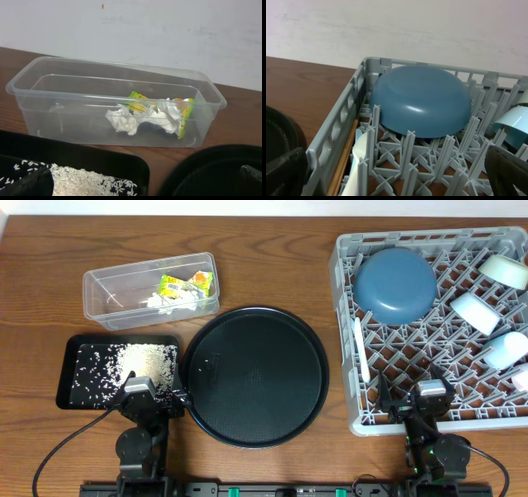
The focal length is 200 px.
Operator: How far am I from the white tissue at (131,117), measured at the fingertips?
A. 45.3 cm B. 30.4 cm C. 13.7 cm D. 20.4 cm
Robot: D.
